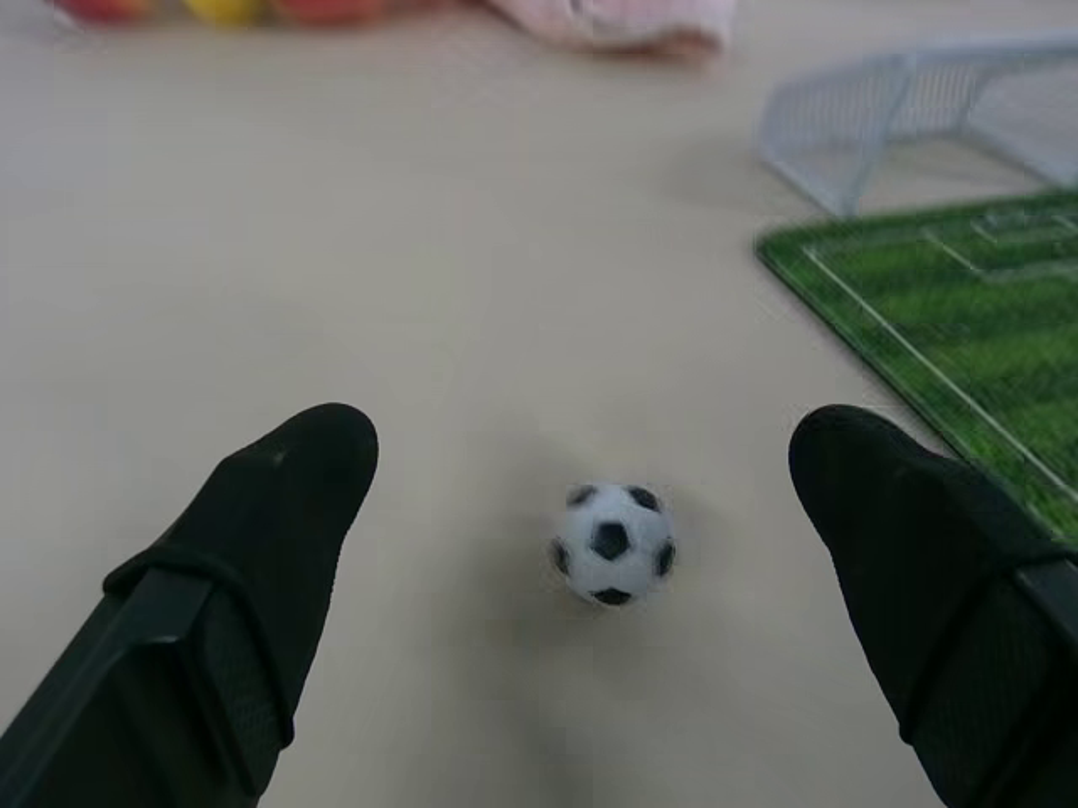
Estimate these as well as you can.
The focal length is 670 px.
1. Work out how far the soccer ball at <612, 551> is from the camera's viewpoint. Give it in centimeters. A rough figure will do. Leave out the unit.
11
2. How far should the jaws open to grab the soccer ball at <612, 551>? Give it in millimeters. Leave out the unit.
20
